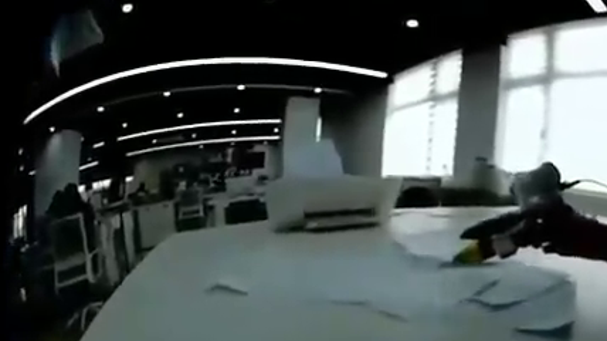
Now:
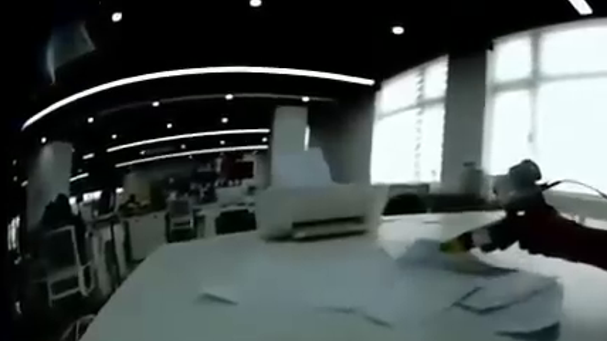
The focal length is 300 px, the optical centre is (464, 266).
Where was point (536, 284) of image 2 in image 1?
[549, 282]
